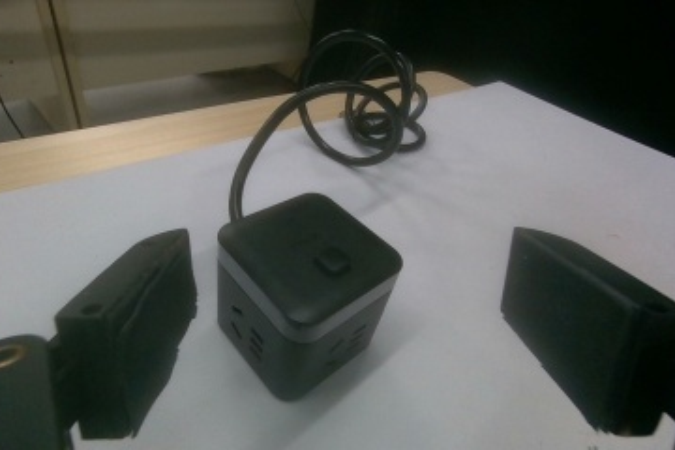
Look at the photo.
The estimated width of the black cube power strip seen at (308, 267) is 7.9 cm.
